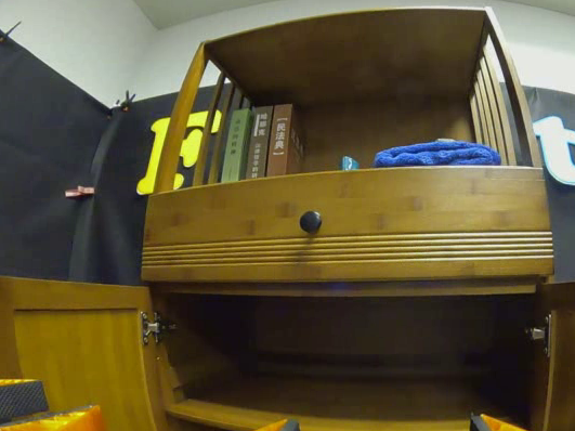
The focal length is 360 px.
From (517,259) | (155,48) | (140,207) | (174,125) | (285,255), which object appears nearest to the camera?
(517,259)

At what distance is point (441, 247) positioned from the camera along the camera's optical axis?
353mm

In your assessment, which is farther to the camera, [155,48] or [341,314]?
[155,48]

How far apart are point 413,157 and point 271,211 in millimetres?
225

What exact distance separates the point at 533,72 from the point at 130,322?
148.7cm

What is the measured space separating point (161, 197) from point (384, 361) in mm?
577

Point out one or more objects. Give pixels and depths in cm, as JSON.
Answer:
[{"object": "wooden shoe cabinet", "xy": [348, 226], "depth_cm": 39.6}, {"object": "inner shelf", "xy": [336, 421], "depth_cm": 42.3}, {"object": "blue cloth", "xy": [438, 154], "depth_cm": 47.5}]

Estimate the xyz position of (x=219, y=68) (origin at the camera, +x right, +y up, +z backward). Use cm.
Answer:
(-16.8, 36.5, -69.9)

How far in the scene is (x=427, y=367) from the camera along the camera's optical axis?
633 mm

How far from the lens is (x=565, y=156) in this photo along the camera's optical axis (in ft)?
2.741

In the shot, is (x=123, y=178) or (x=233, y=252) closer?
(x=233, y=252)

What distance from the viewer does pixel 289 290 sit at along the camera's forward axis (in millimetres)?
410

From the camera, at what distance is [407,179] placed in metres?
0.391

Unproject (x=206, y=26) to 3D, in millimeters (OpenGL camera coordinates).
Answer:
(-436, 982, -1359)

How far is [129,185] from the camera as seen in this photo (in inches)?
41.10

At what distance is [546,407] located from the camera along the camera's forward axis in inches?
9.69

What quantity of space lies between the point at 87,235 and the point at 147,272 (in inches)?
26.64

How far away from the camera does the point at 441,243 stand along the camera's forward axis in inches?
13.96
